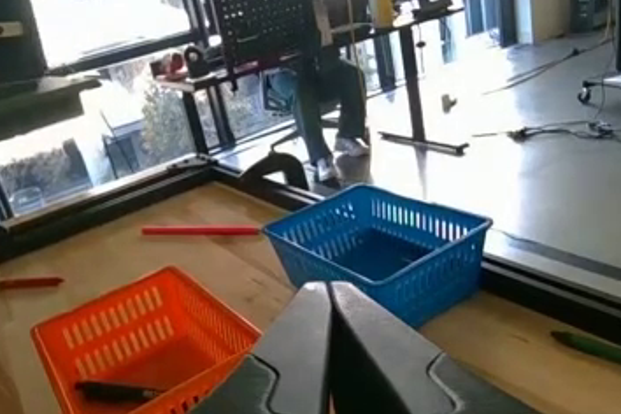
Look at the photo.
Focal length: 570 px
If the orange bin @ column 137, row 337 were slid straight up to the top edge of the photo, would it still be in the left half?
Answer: yes
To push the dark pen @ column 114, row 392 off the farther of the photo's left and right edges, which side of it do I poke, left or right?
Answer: left
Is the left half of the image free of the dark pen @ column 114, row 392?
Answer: no
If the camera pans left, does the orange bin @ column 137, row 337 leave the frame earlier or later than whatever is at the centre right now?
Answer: later
